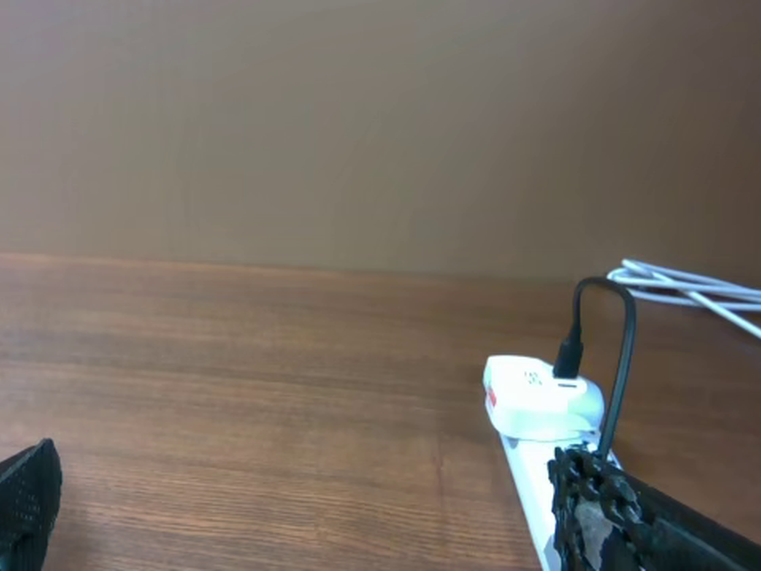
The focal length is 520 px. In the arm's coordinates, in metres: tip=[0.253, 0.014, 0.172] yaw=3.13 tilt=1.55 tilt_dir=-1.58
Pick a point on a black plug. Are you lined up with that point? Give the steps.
Black plug: pixel (568, 357)
Spot straight below the gripper: below the picture
Offset right in the picture ~ 0.173 m
Offset up in the picture ~ 0.218 m
Picture right, in the arm's axes = (cos(yaw), sin(yaw)) = (cos(3.13), sin(3.13)) = (-1.000, 0.012)
Picture up, in the arm's axes = (-sin(yaw), cos(yaw)) = (-0.012, -1.000)
Move = offset right * picture right + offset up * picture up = 0.173 * (-1.000, 0.012) + 0.218 * (-0.012, -1.000) = (-0.176, -0.216) m
Target = tip + move = (0.253, 0.014) + (-0.176, -0.216) = (0.077, -0.202) m
Distance to move = sqrt((-0.176)**2 + (-0.216)**2) = 0.279 m
Lined up (within 0.02 m)? 0.279 >= 0.02, so no
